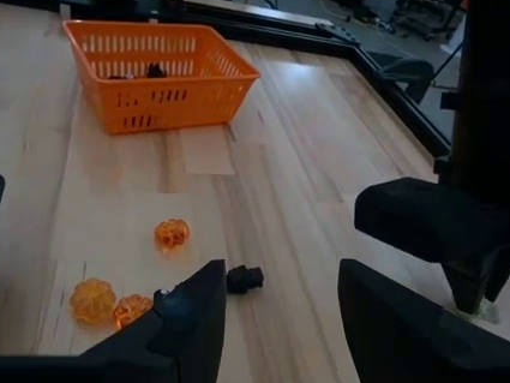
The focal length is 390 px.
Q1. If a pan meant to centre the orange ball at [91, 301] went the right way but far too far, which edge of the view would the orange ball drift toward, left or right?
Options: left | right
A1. right

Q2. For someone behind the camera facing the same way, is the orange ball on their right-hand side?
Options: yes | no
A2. no

